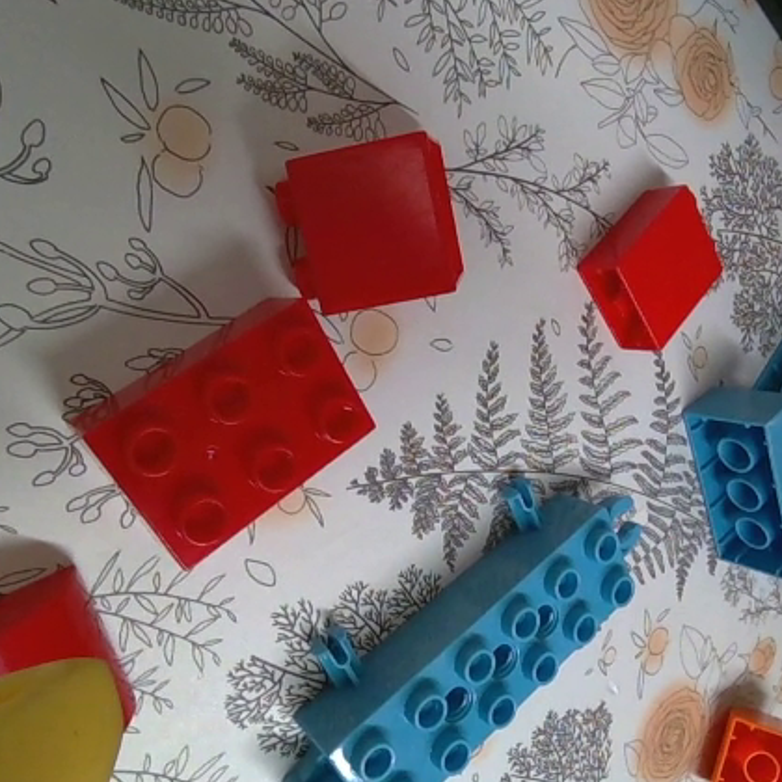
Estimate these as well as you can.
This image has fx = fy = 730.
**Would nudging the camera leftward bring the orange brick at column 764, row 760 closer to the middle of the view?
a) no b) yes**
a

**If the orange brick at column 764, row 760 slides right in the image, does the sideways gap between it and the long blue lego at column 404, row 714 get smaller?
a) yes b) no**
b

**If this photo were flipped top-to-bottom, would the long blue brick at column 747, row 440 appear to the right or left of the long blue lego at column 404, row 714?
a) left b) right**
b

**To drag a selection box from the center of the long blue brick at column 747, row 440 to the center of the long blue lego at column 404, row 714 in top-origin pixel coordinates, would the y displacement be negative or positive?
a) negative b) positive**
b

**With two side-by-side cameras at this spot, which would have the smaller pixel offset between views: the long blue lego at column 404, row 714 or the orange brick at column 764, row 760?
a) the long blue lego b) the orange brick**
b

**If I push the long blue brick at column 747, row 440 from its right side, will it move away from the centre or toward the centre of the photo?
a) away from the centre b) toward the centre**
b

